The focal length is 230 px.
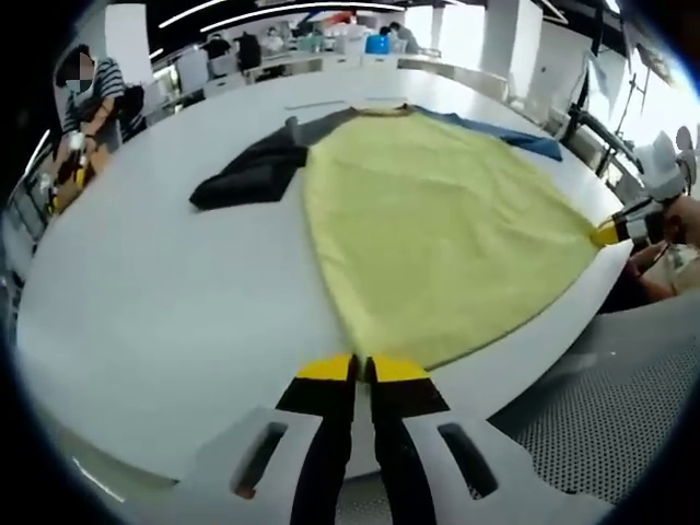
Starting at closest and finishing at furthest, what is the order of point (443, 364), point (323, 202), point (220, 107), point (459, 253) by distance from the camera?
point (443, 364) → point (459, 253) → point (323, 202) → point (220, 107)

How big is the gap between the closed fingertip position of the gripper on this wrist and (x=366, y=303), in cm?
4.4

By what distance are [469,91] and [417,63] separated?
1.961 meters

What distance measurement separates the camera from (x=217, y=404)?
119 mm

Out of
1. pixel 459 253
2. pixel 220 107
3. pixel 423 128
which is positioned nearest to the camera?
pixel 459 253

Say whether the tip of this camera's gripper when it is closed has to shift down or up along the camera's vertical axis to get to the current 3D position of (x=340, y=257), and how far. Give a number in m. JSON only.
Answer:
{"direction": "up", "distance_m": 0.051}

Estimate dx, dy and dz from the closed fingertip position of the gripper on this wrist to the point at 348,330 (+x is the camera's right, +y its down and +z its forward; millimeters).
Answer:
(-5, -1, 30)

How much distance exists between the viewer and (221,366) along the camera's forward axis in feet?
0.450

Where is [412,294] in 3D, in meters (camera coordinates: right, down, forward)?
(0.039, 0.026, 0.163)

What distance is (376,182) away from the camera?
246 millimetres

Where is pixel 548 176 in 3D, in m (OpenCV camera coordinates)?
(0.333, -0.145, 0.288)

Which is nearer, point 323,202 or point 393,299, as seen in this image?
point 393,299

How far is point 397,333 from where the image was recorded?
0.145 m

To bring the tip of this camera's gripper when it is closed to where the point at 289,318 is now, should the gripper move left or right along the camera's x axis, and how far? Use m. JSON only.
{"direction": "left", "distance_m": 0.050}

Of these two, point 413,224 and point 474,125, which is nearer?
point 413,224

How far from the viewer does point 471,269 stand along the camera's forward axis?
176mm

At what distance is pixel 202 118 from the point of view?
47.5 cm

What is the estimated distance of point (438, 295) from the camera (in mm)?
162

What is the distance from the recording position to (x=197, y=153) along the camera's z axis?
33.0 centimetres

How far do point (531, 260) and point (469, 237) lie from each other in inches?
2.75

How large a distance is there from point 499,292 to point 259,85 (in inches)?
39.20

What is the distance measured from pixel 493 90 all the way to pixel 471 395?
3.497 meters

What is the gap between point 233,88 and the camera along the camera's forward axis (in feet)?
4.967

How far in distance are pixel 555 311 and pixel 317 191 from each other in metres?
0.267

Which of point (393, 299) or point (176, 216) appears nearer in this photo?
point (393, 299)

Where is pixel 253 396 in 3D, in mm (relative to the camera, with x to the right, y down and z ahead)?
(-72, 94, 126)

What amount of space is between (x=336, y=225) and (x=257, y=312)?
0.337 feet
